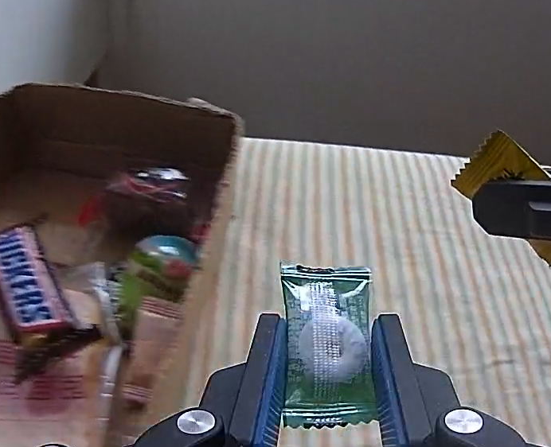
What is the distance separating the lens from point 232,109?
806 mm

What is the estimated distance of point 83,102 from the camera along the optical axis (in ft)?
0.907

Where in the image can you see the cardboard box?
[212,223]

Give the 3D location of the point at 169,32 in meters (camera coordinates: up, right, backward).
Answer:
(0.297, -0.171, -0.718)

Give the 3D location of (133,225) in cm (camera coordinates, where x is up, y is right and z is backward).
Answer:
(-0.1, -7.8, -26.0)

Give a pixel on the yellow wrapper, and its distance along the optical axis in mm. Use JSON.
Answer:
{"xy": [498, 160], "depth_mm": 150}

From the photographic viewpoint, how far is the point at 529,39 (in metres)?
0.693

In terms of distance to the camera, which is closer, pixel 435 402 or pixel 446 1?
pixel 435 402

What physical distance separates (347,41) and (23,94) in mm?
556

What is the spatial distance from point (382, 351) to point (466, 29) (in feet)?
2.390

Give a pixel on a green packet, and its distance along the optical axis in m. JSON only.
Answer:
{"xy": [325, 343], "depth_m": 0.115}

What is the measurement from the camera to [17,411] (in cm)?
15.5

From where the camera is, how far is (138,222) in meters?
0.259

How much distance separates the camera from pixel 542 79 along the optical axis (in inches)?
29.26

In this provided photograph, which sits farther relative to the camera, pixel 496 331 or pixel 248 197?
pixel 248 197

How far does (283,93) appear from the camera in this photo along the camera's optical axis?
78.2 cm

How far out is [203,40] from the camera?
0.726 meters

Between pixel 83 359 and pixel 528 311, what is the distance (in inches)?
9.46

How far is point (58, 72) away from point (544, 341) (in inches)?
23.37
